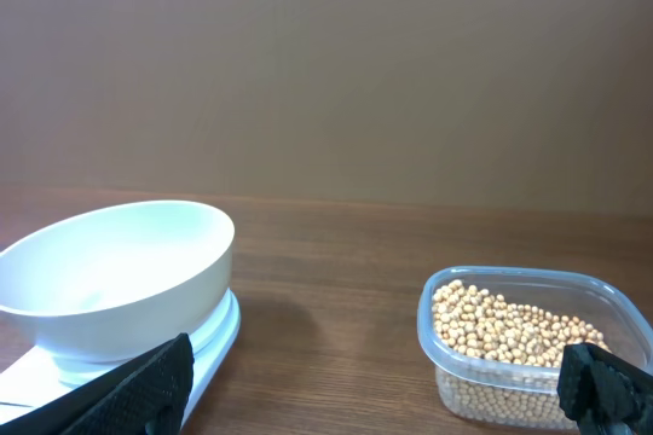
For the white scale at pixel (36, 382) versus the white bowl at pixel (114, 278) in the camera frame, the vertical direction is down.
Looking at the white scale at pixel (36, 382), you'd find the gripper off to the right in this shot.
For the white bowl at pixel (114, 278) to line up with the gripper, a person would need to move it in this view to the right.
